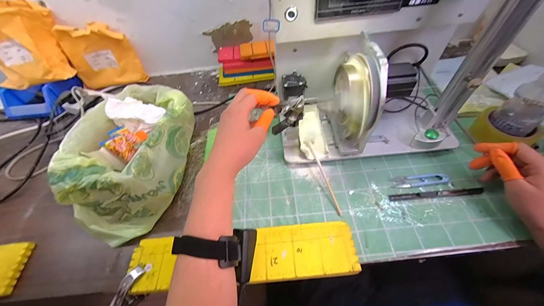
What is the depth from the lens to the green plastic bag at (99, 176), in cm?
44.2
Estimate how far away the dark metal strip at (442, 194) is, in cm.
41.5
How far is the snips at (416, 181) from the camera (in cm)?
43.1
